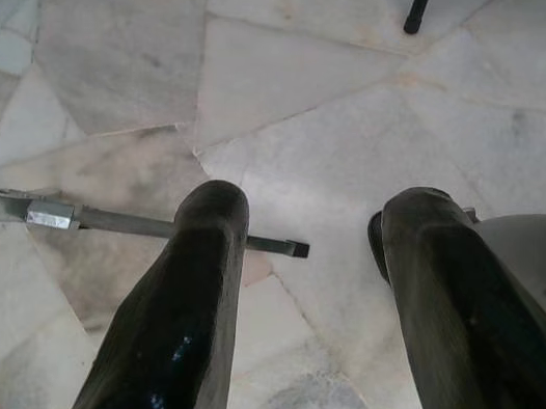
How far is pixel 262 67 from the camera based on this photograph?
0.64 meters

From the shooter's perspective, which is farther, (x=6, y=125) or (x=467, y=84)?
(x=6, y=125)

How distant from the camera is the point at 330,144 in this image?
0.61m

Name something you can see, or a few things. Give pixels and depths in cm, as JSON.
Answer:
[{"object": "metal bar", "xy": [107, 218], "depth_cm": 40.1}]

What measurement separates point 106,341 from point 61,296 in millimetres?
655

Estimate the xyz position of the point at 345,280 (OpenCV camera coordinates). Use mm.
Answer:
(104, 110, 599)

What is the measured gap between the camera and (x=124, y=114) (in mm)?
660

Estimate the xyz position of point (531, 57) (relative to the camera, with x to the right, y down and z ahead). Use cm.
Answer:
(37.9, -21.5, 58.6)

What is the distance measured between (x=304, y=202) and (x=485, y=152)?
27.1 centimetres

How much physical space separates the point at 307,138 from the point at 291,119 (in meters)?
0.04

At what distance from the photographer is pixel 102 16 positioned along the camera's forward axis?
677 mm

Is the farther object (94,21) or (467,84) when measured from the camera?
(94,21)

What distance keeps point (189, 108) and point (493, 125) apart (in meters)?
0.46

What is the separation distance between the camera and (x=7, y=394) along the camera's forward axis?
2.146ft

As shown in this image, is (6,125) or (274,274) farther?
(6,125)

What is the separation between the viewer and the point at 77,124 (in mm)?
670

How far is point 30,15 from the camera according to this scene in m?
0.69

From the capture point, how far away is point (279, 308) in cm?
60.8
